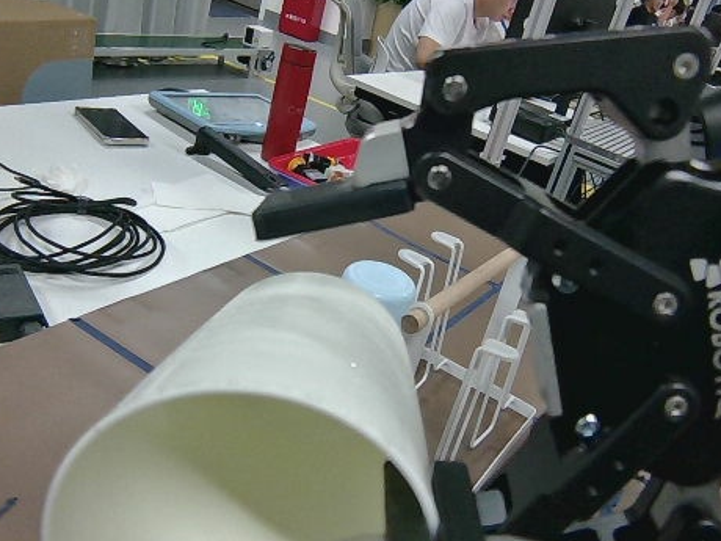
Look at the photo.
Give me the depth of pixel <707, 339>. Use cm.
Close to 16 cm.
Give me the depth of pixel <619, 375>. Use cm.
Close to 17 cm.
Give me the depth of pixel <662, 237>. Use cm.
Close to 16 cm.
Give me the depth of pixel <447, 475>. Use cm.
Close to 15 cm.
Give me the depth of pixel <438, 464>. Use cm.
Close to 16 cm.
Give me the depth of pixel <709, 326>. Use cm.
Close to 16 cm.
